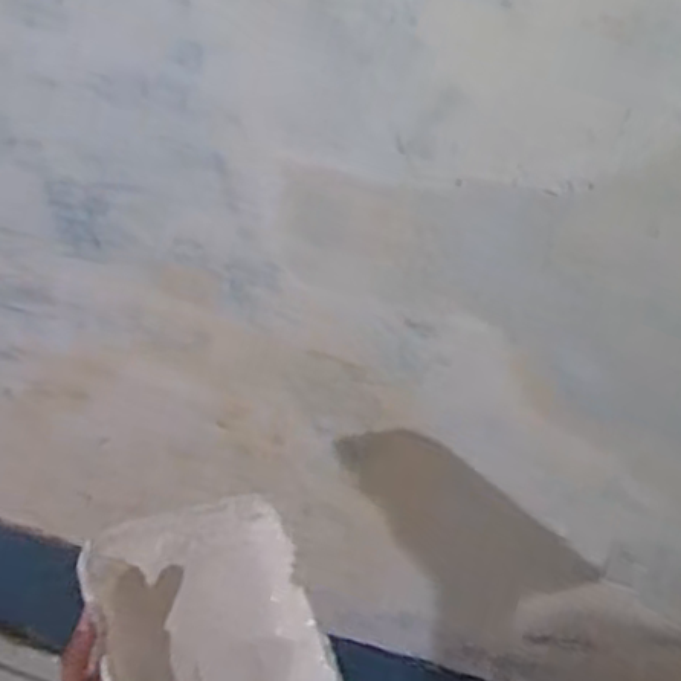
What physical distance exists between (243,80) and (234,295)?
0.191 meters

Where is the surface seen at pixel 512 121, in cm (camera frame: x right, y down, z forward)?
(9.4, -11.9, 56.0)

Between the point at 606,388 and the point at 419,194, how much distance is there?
19.1 cm

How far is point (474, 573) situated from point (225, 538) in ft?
1.551

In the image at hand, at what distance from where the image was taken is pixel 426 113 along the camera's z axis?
0.575m

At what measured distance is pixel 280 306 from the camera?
0.741 m

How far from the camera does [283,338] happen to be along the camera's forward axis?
2.547 feet

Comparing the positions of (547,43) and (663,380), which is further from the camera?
(663,380)

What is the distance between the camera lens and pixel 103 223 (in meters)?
0.748

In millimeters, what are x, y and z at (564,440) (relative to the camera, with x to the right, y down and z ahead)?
(162, 72, 753)

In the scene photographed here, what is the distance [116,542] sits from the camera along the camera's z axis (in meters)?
0.622

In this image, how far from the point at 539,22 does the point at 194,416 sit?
0.508 metres

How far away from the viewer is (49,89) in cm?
65.3

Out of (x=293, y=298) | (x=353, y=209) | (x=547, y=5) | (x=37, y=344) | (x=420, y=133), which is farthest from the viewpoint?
(x=37, y=344)

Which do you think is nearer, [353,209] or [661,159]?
[661,159]

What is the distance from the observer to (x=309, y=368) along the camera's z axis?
0.802 meters

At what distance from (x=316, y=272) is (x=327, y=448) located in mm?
213

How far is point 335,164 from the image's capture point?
627mm

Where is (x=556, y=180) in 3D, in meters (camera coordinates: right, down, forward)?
(0.121, -0.089, 0.577)

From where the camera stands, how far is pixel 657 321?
24.22 inches

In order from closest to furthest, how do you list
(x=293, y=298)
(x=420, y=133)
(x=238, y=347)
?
(x=420, y=133)
(x=293, y=298)
(x=238, y=347)

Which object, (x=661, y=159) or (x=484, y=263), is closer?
(x=661, y=159)

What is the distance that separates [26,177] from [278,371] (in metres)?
0.238
